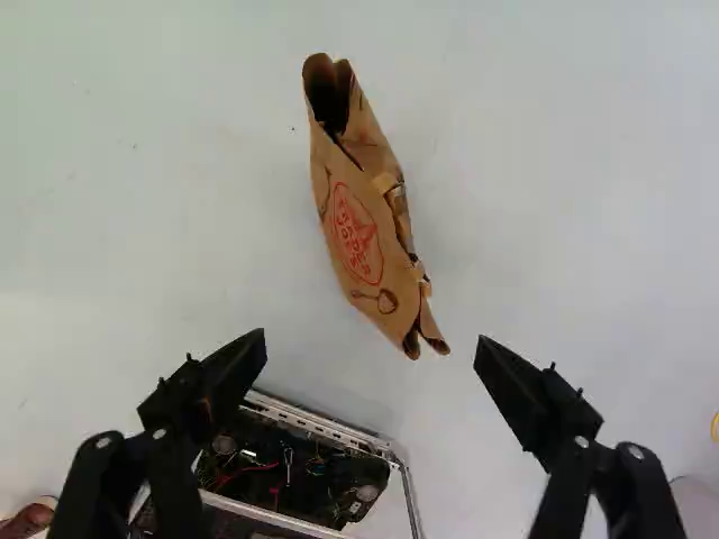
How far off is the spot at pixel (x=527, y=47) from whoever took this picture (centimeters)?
approximately 52.1 cm
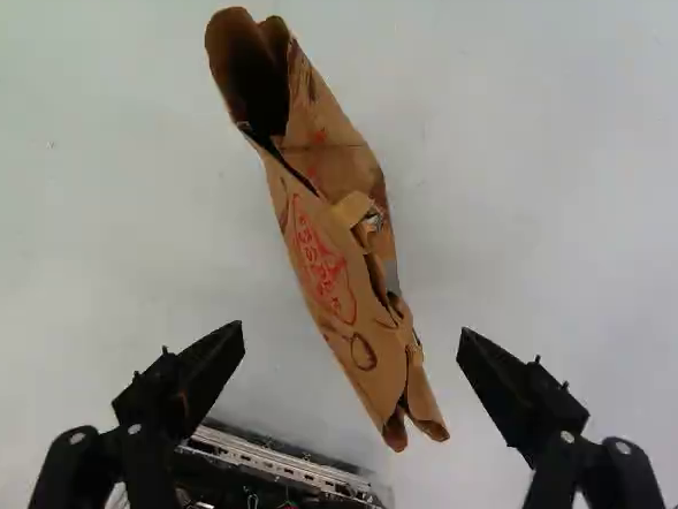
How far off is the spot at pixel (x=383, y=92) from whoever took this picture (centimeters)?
approximately 44.5 cm
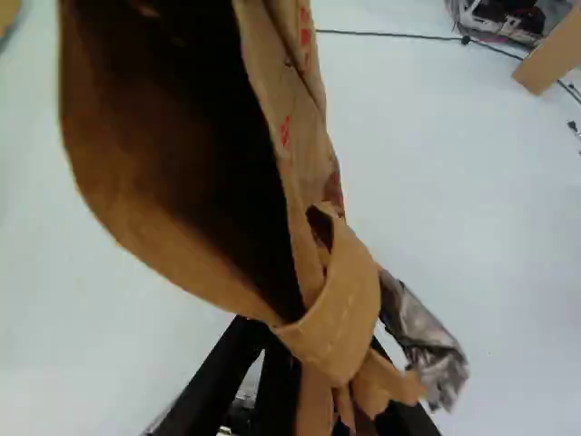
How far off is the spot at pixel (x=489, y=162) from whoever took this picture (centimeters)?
approximately 105.6 cm
